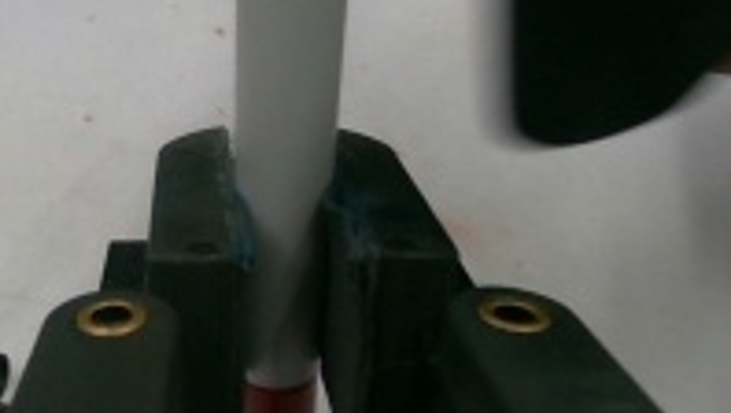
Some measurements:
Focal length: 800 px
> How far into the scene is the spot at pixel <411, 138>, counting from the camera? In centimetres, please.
Depth: 27.8 centimetres.
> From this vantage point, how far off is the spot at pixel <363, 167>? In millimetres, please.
97 millimetres from the camera.
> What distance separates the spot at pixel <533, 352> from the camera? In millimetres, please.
I'd estimate 72 millimetres.
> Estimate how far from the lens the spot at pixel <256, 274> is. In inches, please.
Maybe 3.6 inches.
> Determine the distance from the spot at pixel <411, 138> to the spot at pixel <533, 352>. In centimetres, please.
roughly 21.0 centimetres
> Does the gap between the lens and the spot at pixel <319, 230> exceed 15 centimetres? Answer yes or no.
No.
